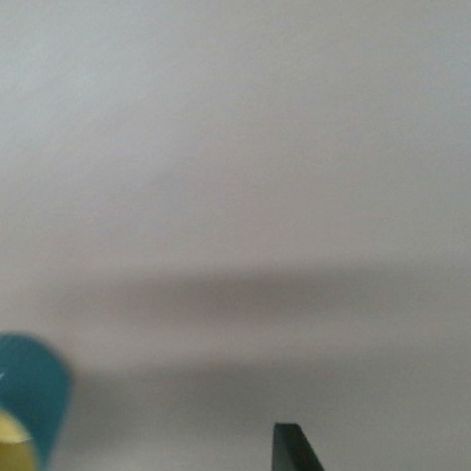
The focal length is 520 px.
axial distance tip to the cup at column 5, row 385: 10.0 centimetres
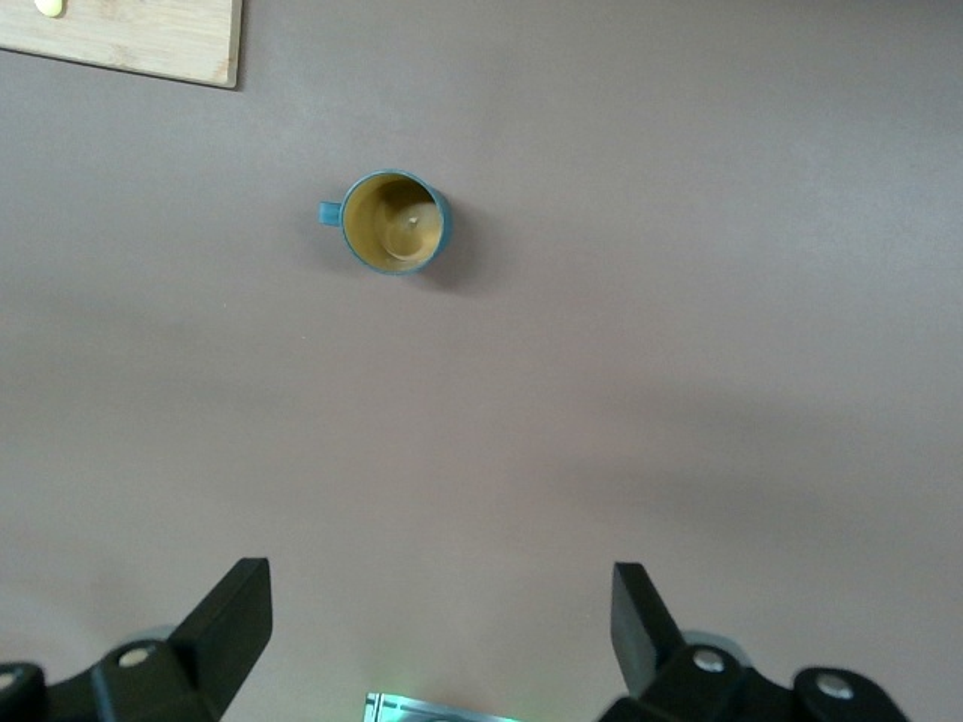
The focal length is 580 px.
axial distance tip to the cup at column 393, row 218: 41.0 centimetres
